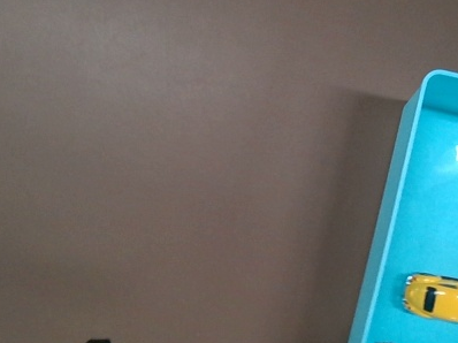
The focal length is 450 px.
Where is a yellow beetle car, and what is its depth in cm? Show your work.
Position in the image: (448, 298)
Endpoints: (450, 320), (457, 279)
Size in the image = sqrt((457 - 450)**2 + (320 - 279)**2) = 42 px
Physical size ~ 4.6 cm
Distance from the camera = focal length * physical size / size in the image = 450 * 4.6 / 42 = 49.3 cm
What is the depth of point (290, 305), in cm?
50.4
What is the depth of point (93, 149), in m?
0.507
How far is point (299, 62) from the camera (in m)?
0.499
